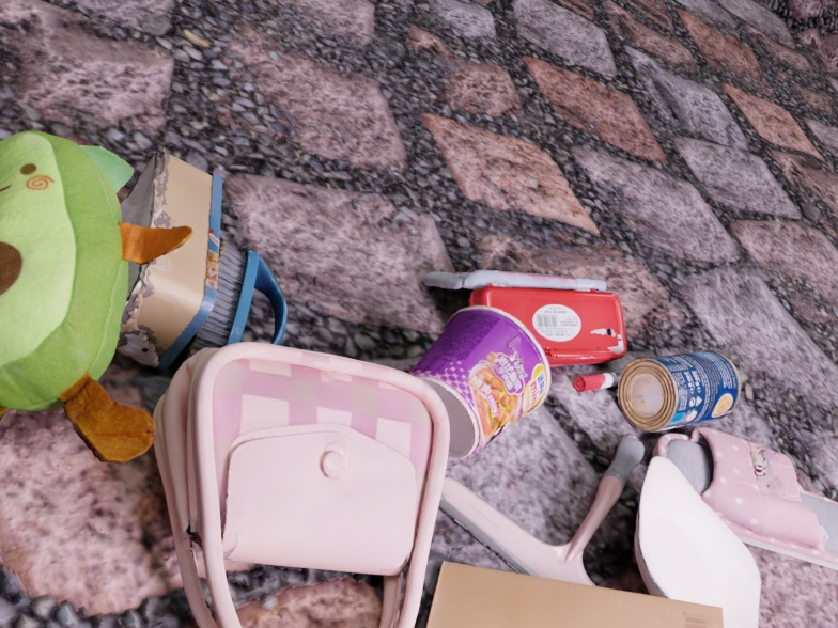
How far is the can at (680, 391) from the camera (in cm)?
100.1
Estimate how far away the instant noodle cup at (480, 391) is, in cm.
81.7
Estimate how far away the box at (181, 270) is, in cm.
75.5
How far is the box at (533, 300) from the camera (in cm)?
99.7
